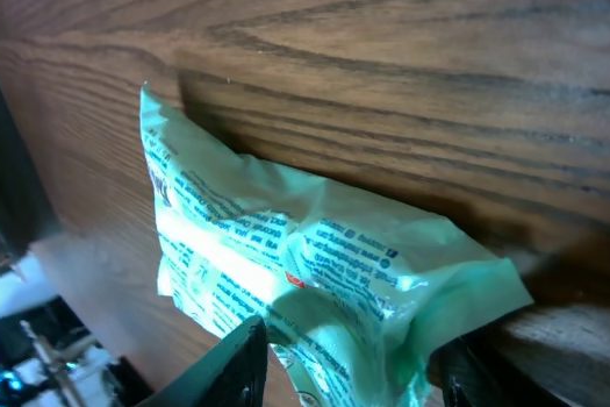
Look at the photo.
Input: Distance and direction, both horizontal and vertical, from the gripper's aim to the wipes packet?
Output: right: 0.4 cm; up: 2.2 cm
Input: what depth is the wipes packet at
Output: 7.9 cm
